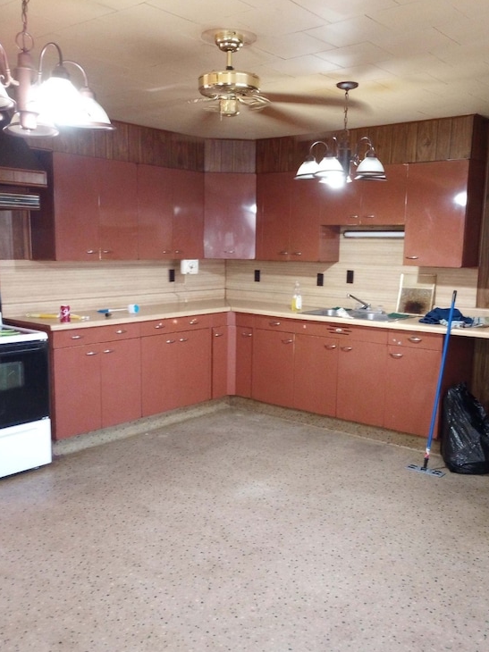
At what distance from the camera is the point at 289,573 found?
2789mm

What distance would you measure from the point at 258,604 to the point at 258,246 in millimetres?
3693

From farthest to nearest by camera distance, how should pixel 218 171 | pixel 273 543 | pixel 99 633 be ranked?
pixel 218 171 → pixel 273 543 → pixel 99 633

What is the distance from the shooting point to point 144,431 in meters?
4.87

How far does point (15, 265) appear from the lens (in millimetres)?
4527

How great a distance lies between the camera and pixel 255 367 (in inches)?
212

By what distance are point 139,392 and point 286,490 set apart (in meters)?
1.59

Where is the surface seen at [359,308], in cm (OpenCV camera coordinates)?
(100, -15, 525)

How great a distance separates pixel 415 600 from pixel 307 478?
4.55ft

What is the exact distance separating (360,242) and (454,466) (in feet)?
7.06

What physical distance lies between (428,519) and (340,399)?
5.17ft

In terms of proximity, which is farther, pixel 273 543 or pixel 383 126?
pixel 383 126

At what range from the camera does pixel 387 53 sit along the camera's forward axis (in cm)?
308

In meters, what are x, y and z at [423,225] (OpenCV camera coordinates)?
(1.36, -0.76, 4.61)

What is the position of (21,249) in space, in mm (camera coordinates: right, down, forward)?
(-1661, -567, 4534)

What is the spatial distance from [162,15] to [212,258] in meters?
3.15

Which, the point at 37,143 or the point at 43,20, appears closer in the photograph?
the point at 43,20

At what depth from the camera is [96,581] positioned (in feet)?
8.88

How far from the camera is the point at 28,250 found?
4.58 m

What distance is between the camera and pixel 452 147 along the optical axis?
4450mm

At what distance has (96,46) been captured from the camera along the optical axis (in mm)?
3067

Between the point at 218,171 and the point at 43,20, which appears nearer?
the point at 43,20

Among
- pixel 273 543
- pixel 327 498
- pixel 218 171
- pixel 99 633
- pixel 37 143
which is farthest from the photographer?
pixel 218 171
